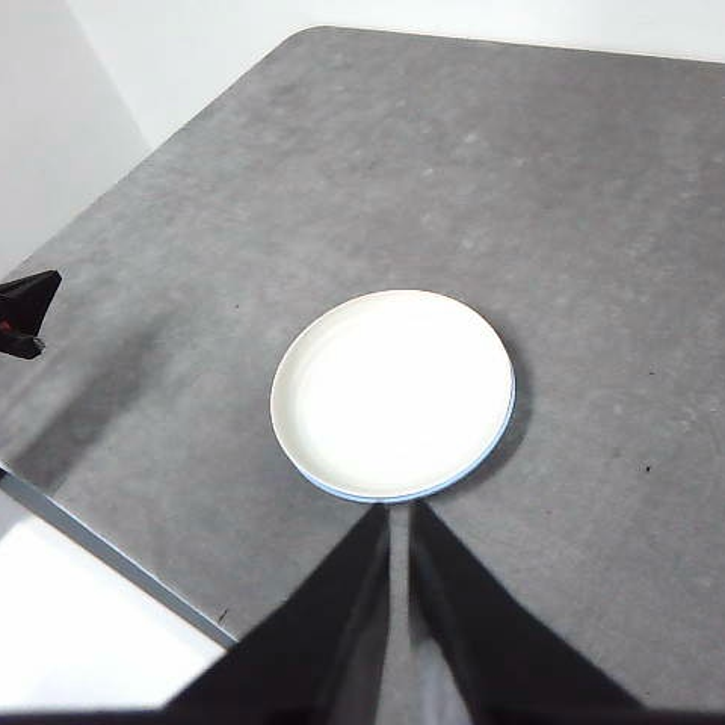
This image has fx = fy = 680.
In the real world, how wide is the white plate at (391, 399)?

Roughly 20.1 cm.

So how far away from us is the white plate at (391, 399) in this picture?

Roughly 57.6 cm.

